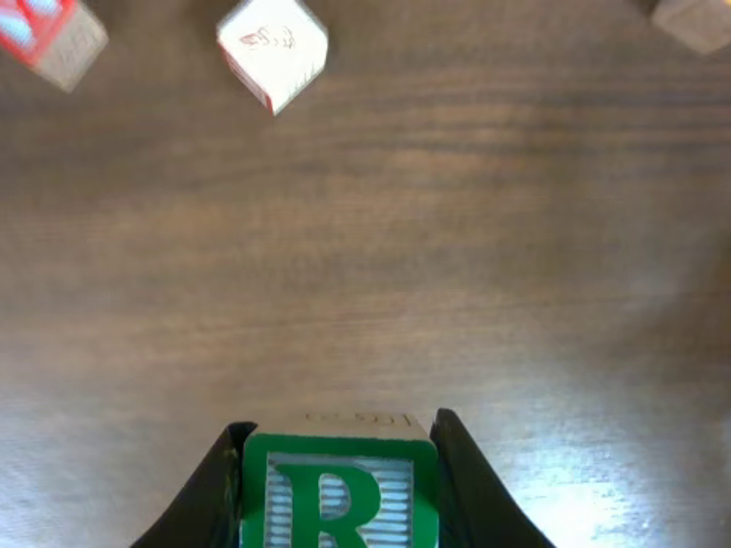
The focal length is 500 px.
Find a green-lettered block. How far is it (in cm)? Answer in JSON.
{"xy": [341, 466], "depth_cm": 7.5}
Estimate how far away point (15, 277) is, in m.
0.21
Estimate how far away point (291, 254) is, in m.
0.22
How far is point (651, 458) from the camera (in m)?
0.23
